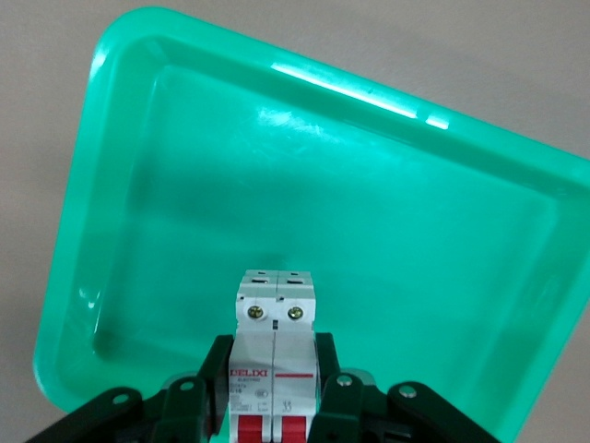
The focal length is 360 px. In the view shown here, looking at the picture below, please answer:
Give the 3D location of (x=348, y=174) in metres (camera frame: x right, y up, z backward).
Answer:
(0.034, 0.032, -0.236)

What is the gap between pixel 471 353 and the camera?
0.874ft

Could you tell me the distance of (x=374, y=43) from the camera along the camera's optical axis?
0.724ft

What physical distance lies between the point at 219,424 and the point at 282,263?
129 mm

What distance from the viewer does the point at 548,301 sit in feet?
0.774

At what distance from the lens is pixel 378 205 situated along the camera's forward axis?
0.241m

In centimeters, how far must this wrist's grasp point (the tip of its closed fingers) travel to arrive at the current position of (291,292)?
2.9

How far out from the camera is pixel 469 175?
238 millimetres

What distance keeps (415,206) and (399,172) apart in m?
0.026

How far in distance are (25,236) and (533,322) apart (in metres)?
0.352

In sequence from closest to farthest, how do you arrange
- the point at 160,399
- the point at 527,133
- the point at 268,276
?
the point at 160,399, the point at 268,276, the point at 527,133

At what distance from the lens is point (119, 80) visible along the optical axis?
0.201 meters

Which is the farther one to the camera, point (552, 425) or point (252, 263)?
point (552, 425)

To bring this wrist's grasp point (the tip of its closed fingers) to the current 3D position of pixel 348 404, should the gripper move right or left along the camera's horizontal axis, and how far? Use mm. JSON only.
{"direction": "right", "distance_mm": 26}

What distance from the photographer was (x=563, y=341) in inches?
9.09

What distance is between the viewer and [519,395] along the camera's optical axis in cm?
24.3

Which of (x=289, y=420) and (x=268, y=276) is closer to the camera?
(x=289, y=420)

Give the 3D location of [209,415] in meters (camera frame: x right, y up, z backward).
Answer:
(-0.029, -0.064, -0.117)

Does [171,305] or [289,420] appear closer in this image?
[289,420]

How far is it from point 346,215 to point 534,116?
0.139 meters

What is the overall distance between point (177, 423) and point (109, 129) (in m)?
0.176

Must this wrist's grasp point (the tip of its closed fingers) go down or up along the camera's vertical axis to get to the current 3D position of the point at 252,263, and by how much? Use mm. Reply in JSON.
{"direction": "up", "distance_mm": 32}

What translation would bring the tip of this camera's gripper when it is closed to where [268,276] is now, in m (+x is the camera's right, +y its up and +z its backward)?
(-0.004, 0.032, -0.023)

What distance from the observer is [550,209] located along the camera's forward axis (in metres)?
0.240

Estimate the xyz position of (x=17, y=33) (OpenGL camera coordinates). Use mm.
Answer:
(-170, 115, -215)

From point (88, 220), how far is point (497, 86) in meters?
0.271

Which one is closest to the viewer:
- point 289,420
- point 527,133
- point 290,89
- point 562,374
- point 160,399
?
point 160,399
